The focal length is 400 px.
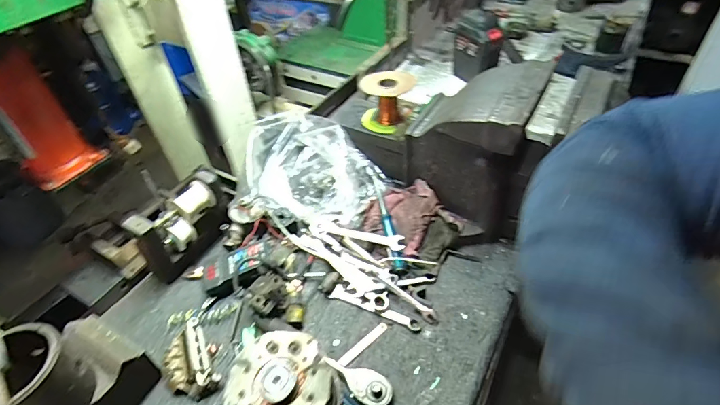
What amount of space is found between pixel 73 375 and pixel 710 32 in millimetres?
2534

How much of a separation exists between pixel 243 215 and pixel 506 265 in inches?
18.78

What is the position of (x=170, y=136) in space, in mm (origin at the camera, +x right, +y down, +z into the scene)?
(-541, -187, 1153)

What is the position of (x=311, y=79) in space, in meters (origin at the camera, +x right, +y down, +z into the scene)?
(-0.175, -0.444, 1.458)

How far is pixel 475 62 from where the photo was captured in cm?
104.0

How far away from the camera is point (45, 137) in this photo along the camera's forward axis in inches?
29.04

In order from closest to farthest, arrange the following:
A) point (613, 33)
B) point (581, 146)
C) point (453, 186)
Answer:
point (581, 146)
point (453, 186)
point (613, 33)

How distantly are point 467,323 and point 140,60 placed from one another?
3.189 feet

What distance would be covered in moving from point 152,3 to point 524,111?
860mm

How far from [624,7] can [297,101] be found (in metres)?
1.17

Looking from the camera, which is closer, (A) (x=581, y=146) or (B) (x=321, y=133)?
(A) (x=581, y=146)

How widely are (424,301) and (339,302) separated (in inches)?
5.51

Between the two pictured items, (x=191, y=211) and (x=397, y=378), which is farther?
(x=191, y=211)

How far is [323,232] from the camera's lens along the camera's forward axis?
2.455 feet

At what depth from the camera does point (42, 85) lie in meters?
0.69

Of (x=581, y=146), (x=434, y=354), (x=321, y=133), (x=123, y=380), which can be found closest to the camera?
(x=581, y=146)

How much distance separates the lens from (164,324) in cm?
66.3

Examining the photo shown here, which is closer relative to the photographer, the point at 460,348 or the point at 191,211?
the point at 460,348

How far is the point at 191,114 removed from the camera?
119.4cm

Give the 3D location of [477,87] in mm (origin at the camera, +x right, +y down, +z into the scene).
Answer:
(185, -181, 637)

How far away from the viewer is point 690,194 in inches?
9.04

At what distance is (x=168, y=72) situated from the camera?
3.540ft

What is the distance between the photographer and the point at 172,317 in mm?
656
